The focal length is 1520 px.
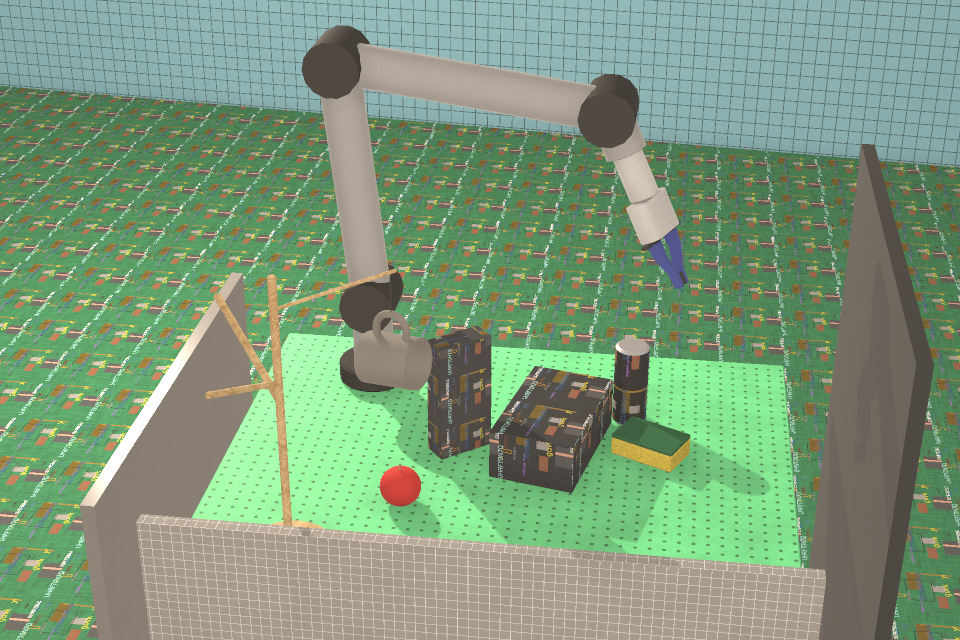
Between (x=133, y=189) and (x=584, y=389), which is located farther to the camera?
(x=133, y=189)

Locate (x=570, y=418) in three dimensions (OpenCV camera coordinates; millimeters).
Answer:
(135, 146, 2262)

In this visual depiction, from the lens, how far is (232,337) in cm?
260.5

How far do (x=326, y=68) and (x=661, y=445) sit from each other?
751mm

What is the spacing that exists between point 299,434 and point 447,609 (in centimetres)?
51.1

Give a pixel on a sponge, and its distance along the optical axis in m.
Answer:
[650,443], 2.285 m

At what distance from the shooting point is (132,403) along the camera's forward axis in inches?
144.96

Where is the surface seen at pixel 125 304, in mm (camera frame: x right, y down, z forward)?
(-969, -42, 4157)

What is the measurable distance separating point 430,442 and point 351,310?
0.263 m

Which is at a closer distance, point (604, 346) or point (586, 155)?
point (604, 346)

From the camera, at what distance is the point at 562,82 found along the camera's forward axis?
2.286m

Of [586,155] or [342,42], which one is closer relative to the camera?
[342,42]

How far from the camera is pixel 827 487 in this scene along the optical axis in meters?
2.553

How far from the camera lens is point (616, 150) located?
2.294 metres

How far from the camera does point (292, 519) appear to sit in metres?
2.166

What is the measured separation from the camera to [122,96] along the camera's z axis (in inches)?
224.49

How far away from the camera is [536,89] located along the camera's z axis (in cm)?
227.4

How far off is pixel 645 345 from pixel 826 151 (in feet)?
9.915
